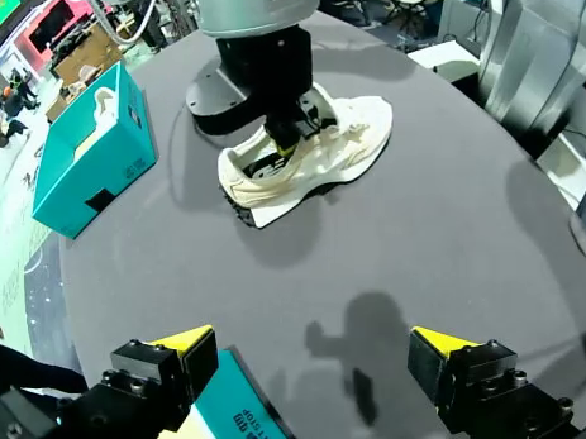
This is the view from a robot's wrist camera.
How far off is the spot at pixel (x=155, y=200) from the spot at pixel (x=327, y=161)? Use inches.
13.1
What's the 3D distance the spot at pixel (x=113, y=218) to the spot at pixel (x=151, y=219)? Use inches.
4.8
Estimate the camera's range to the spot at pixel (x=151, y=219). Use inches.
17.7
